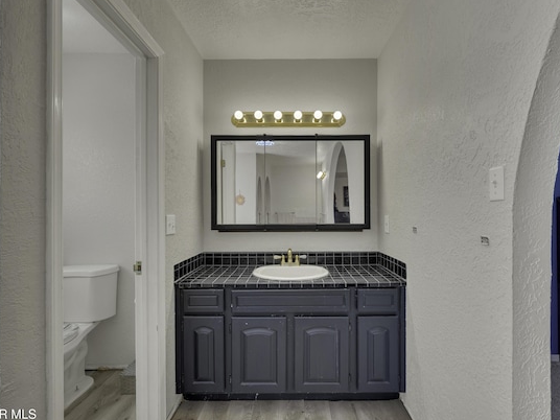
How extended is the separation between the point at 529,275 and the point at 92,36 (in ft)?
9.76

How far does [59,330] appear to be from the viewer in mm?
1059

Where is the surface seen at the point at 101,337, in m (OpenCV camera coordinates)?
(-1.43, 1.03, 2.71)

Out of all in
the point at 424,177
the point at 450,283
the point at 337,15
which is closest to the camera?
the point at 450,283

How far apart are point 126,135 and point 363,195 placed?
1955mm

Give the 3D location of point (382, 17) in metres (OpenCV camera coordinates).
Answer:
(0.66, -1.24, 2.07)

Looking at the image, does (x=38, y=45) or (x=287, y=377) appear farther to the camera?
(x=287, y=377)

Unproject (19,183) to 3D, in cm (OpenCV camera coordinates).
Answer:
(-71, -7, 93)

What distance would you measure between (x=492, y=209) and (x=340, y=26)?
1.69 m

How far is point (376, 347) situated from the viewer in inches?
82.0

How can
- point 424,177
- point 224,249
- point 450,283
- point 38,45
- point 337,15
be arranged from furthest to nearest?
point 224,249 → point 337,15 → point 424,177 → point 450,283 → point 38,45

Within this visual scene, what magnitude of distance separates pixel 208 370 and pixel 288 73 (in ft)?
7.52

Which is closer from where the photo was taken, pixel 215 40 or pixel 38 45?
pixel 38 45

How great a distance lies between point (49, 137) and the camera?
104 cm

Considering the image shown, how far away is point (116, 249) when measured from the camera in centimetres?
270

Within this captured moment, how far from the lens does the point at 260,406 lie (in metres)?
2.13

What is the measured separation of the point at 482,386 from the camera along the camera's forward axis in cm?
116

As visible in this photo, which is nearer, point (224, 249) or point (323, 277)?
point (323, 277)

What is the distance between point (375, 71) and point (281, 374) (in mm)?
2401

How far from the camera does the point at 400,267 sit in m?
2.15

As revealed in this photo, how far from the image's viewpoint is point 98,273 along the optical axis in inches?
99.3

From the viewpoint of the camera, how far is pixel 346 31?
7.37 feet

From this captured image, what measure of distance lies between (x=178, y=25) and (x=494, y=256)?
2.23m
